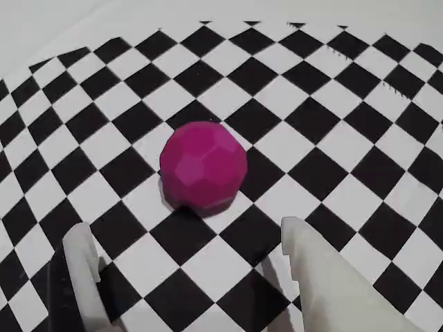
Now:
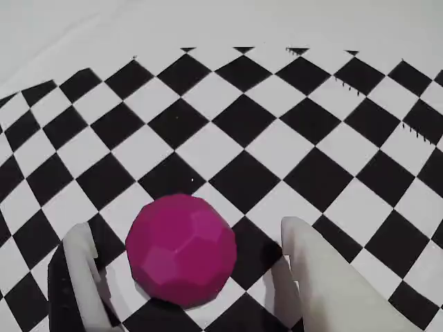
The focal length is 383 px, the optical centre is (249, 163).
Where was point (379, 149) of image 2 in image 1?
[363, 100]
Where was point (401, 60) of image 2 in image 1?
[384, 34]
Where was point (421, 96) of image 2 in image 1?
[400, 62]
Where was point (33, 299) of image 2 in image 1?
[68, 221]
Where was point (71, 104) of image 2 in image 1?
[105, 65]
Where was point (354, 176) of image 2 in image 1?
[342, 119]
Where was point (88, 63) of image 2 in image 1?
[118, 33]
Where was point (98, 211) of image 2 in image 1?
[131, 145]
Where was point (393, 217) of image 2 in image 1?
[374, 152]
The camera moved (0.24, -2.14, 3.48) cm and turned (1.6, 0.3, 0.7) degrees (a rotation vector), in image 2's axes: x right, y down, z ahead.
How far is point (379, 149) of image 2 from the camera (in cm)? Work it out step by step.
Match in image 1: (363, 100)
Lens distortion: too large to triangulate
Estimated depth: about 15.0 cm
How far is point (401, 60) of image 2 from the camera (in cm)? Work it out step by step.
Match in image 1: (384, 34)
Lens distortion: too large to triangulate
Estimated depth: about 18.0 cm
